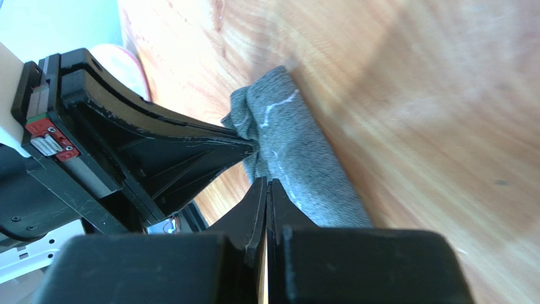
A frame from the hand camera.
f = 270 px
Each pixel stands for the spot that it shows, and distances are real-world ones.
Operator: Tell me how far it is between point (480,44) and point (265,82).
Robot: 106 millimetres
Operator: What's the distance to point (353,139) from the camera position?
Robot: 149 millimetres
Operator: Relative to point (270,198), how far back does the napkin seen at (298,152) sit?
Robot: 49 millimetres
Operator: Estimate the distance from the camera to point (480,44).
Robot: 94 millimetres
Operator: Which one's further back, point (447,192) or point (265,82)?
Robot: point (265,82)
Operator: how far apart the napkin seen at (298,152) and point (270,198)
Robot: 55 millimetres
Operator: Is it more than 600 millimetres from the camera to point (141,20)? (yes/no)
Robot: no
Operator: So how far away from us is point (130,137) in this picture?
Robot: 139 millimetres
